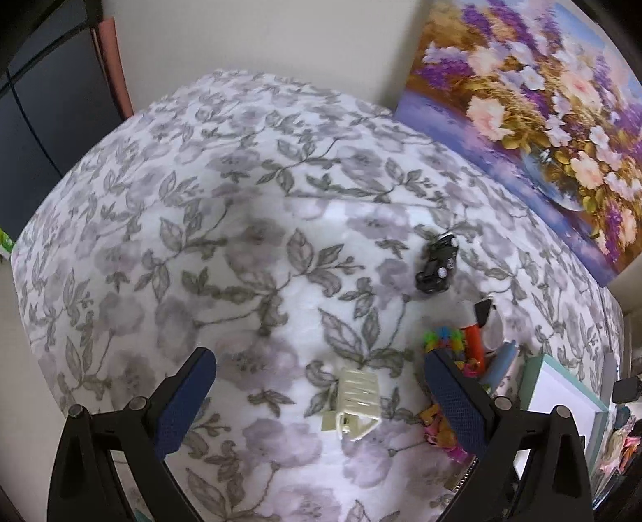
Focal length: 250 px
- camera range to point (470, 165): 364 millimetres
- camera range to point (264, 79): 456 millimetres
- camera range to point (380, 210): 272 millimetres
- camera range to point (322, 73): 433 millimetres
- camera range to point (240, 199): 272 millimetres
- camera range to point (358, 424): 154 millimetres
